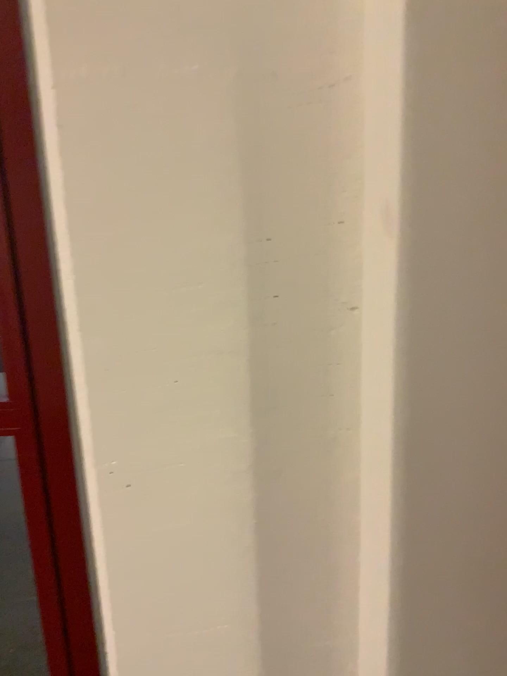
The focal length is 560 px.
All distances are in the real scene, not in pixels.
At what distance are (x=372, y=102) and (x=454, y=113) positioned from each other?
0.10 metres

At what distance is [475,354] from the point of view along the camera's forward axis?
73 centimetres

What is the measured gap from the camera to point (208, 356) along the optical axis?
77 centimetres

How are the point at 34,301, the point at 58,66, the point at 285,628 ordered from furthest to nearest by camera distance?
the point at 34,301 > the point at 285,628 > the point at 58,66

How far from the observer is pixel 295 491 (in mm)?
846

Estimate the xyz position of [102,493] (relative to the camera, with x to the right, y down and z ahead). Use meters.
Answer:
(-0.21, 0.23, 0.80)

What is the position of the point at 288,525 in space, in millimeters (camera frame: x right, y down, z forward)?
(54, 298, 857)

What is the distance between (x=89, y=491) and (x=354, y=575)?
1.43 ft

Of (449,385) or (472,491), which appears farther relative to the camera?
(472,491)

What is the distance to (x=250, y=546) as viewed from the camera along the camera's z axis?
856 millimetres

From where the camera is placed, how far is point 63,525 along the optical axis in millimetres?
1446

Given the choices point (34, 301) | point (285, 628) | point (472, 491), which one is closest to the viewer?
point (472, 491)

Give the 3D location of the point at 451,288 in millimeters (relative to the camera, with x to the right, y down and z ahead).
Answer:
(249, -53, 701)

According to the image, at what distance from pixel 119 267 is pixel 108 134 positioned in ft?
0.53

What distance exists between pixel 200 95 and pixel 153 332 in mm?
309

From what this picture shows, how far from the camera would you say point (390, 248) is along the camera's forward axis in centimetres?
72

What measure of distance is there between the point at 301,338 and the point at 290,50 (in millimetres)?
373

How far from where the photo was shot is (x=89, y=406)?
2.50 ft

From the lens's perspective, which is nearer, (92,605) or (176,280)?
(176,280)

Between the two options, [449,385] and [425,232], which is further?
[449,385]

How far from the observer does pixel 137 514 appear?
2.66ft

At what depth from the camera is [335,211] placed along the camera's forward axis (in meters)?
0.76

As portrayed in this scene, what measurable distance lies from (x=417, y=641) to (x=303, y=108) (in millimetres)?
773
